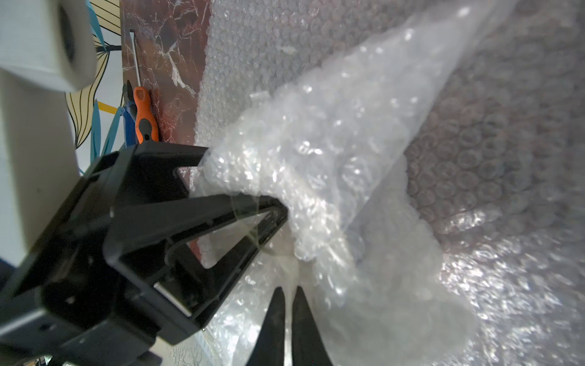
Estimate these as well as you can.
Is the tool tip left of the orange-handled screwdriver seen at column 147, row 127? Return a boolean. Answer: false
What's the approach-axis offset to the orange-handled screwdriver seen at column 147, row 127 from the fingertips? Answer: 10.6 inches forward.
